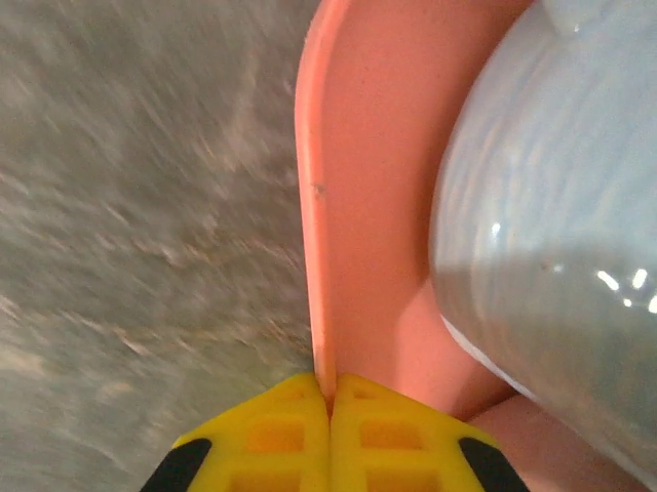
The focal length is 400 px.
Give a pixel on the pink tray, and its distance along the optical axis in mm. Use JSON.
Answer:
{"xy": [364, 185], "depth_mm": 78}

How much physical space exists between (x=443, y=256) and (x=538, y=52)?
0.039 meters

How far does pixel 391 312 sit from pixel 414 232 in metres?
0.019

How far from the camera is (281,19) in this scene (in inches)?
2.59

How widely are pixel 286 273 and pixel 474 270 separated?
1.46 inches

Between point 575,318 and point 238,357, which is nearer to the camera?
point 575,318

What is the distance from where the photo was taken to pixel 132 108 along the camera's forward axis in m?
0.062

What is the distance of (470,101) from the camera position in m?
0.075

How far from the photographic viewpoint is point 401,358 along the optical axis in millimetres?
97

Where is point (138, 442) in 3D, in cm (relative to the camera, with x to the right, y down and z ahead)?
(-4.2, 4.3, 8.5)

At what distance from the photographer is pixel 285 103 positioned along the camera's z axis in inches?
2.80

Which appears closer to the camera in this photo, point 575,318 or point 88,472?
point 575,318

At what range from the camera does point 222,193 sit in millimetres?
72

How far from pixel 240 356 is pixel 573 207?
0.226 feet

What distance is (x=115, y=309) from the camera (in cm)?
7.3

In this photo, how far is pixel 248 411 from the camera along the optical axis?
7.2cm

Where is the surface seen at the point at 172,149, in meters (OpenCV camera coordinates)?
(-0.027, -0.016, 0.067)
